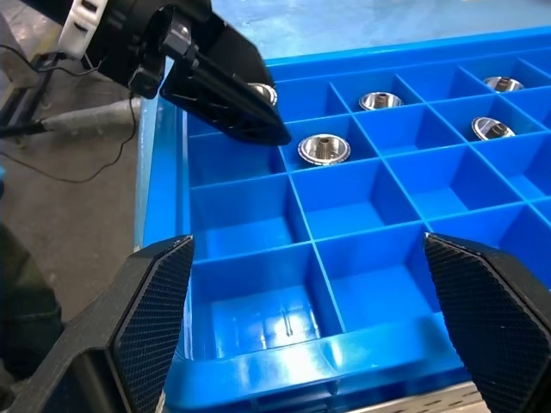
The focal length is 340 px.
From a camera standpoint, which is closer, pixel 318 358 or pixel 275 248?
pixel 318 358

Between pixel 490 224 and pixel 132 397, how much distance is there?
0.610ft

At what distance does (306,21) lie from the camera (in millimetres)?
499

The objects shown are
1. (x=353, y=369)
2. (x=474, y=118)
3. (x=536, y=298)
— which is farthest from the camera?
(x=474, y=118)

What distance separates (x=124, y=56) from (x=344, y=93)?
0.549 ft

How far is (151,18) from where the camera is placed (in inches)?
5.94

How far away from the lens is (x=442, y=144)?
229 mm

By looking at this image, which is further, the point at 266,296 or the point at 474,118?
the point at 474,118

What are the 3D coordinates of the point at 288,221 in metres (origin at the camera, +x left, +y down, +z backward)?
(-0.012, 0.010, -0.213)

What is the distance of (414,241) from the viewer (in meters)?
0.176

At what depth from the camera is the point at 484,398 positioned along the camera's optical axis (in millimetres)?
75

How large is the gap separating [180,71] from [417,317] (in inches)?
5.67

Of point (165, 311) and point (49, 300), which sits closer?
point (165, 311)

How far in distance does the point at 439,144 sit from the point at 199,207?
0.545 ft

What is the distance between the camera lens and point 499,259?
0.252 ft

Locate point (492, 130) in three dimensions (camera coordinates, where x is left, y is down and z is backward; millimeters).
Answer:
(-152, -51, -229)

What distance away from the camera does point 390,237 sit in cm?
17.2

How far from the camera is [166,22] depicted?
0.153m

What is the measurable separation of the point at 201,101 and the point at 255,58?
4.9cm

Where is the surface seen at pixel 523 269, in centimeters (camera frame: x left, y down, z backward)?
(-5.6, 1.4, -7.4)

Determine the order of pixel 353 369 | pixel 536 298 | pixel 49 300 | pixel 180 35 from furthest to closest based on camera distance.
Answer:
pixel 49 300 > pixel 180 35 > pixel 353 369 > pixel 536 298

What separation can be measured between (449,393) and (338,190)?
12.4 centimetres

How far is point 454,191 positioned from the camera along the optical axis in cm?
22.5
